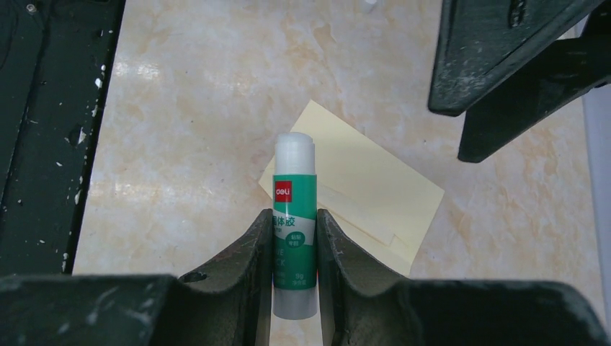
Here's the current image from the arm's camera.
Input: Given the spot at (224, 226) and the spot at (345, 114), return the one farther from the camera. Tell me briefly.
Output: the spot at (345, 114)
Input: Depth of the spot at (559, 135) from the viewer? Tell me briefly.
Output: 496 millimeters from the camera.
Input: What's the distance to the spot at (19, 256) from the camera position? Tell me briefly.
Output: I'd say 295 millimeters.
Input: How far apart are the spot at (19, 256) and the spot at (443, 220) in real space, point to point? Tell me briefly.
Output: They're about 476 millimeters apart.
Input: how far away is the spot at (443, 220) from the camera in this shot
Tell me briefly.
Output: Looks like 418 millimeters.
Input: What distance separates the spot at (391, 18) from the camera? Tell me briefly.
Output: It's roughly 452 millimeters from the lens.
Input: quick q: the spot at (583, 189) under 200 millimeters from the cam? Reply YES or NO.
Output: NO
